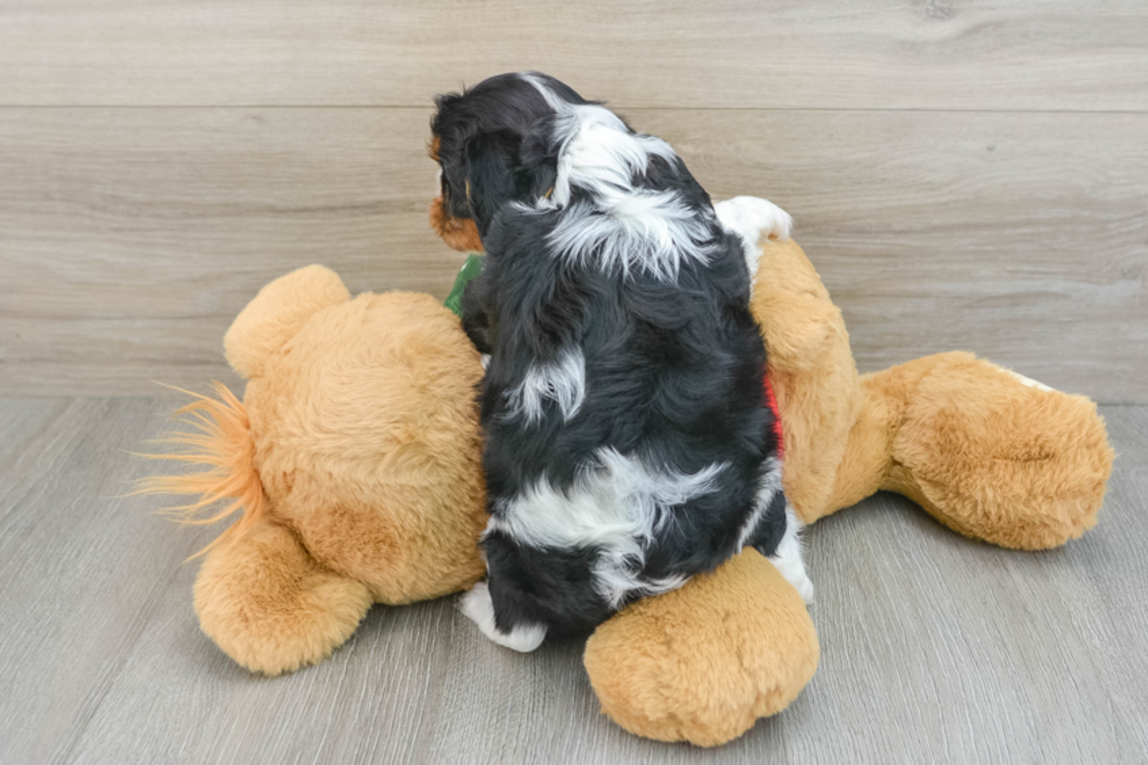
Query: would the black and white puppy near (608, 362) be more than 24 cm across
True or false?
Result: False
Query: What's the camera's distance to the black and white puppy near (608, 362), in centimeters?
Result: 51.9 cm
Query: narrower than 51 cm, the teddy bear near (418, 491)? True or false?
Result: True
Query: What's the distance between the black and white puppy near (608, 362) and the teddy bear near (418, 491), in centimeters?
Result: 13.0 cm
